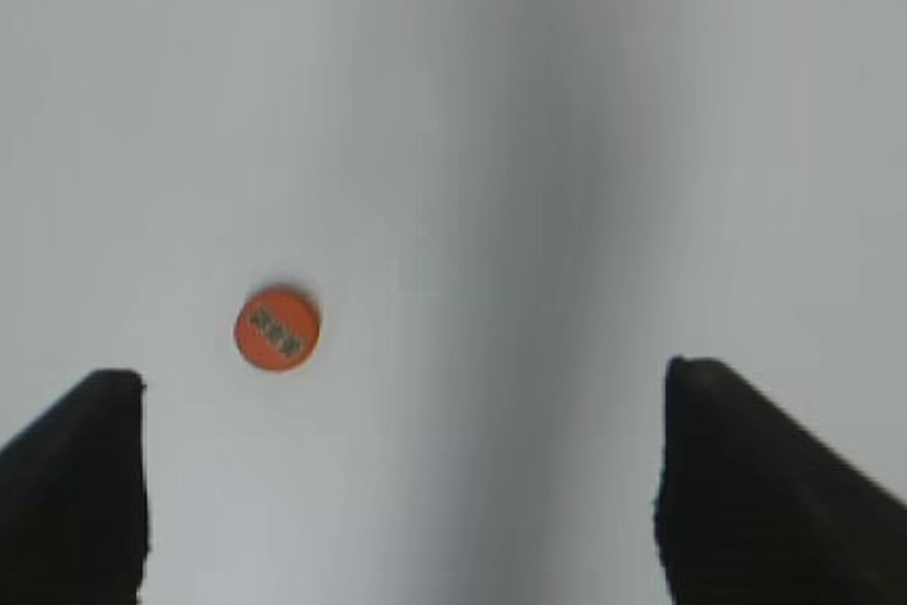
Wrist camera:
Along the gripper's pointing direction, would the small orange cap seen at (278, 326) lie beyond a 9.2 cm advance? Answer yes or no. yes
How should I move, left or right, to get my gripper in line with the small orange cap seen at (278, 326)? Left!
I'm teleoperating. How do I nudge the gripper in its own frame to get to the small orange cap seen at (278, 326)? 4.2 cm to the left, 10.4 cm down and 21.1 cm forward
